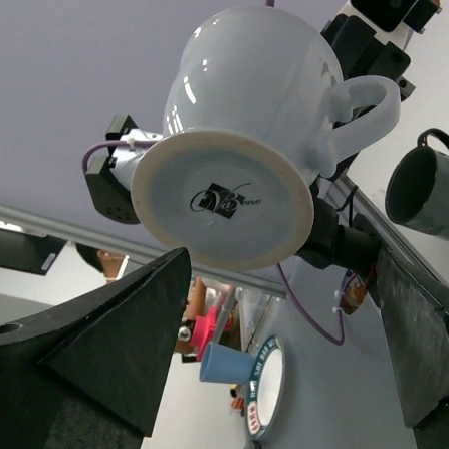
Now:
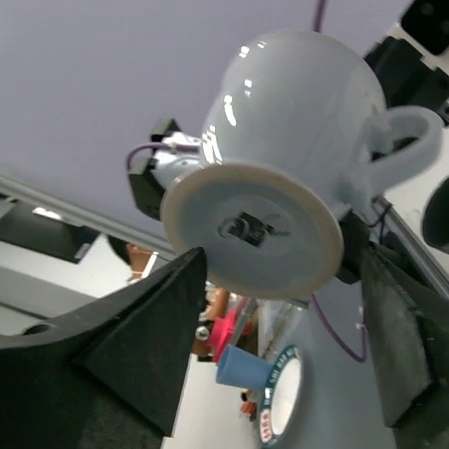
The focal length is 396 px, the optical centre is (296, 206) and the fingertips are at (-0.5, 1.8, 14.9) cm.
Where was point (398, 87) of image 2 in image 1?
[353, 63]
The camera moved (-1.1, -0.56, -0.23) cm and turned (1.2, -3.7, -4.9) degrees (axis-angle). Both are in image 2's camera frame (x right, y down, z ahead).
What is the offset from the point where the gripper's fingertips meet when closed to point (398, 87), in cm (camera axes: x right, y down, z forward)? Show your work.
In image 1: (353, 63)
Lens distortion: small
Without the rotation = (353, 63) rotated by (-1.2, 3.7, 4.9) degrees = (391, 77)
Disparity in y = 77 - 87 = -10 px
Pixels from centre = 77 - 206 = -129 px
Depth = (focal length * move down - pixels from centre * move ahead) / disparity = (396 * (-0.56) - (-129) * (-0.23)) / (-10) = (-221.76 - 29.67) / (-10) = -251.43 / (-10) = 25.1 cm
Right of the camera = (x - centre x) * depth / focal length = (398 - 296) * 25.1 / 396 = 6.5 cm
Down from the camera = (y - centre y) * depth / focal length = (87 - 206) * 25.1 / 396 = -7.5 cm
Offset = (right, down, depth) - fingertips = (6.5, -7.5, 25.1) - (-0.5, 1.8, 14.9) = (7.0, -9.3, 10.2) cm
If I closed now, would that point be between the fingertips? no
